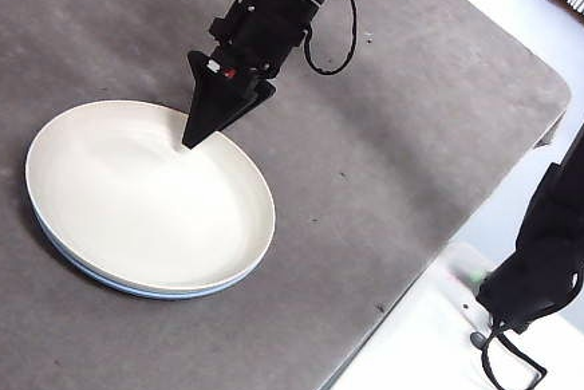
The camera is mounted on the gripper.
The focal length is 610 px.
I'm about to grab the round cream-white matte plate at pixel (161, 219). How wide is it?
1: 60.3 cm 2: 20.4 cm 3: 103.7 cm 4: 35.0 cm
2: 20.4 cm

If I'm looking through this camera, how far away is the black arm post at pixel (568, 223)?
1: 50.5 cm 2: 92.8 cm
1: 50.5 cm

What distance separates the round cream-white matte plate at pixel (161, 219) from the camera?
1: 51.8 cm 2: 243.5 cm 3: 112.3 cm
1: 51.8 cm

